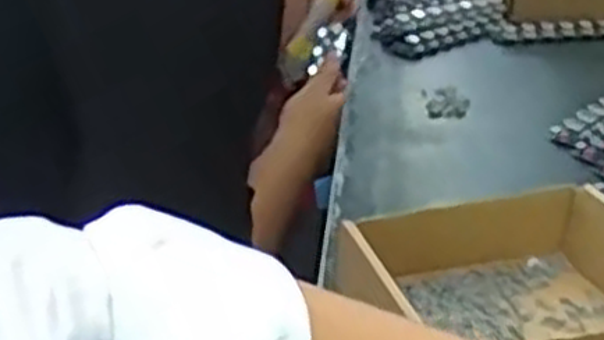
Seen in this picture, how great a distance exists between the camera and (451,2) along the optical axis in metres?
1.105

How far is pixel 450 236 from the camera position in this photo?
0.626 metres

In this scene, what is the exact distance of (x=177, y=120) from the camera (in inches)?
43.14

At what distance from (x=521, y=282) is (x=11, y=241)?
364 millimetres

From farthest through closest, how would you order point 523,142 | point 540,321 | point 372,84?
point 372,84, point 523,142, point 540,321

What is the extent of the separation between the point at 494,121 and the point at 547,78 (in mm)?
118

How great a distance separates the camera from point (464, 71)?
0.980 m

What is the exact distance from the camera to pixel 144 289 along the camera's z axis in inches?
13.38

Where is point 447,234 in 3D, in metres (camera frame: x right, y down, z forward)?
(0.089, 0.039, 0.625)

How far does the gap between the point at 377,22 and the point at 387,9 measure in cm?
3.4

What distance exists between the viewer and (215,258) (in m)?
0.352

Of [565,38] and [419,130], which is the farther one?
[565,38]

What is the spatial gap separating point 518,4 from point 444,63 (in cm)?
14.8

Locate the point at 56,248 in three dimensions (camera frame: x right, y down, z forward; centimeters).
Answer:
(-8.4, 2.7, 34.8)

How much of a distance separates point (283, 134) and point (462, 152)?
0.654 ft

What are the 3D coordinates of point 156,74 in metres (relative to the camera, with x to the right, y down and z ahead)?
(-0.148, -0.097, 1.022)

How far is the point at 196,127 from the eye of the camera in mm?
1096

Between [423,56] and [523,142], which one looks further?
[423,56]

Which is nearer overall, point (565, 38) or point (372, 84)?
point (372, 84)

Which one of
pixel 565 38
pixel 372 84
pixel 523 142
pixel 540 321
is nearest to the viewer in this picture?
pixel 540 321

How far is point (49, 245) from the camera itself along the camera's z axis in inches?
13.75

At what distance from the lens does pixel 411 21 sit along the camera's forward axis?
3.478 feet

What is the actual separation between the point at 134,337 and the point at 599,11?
866 mm
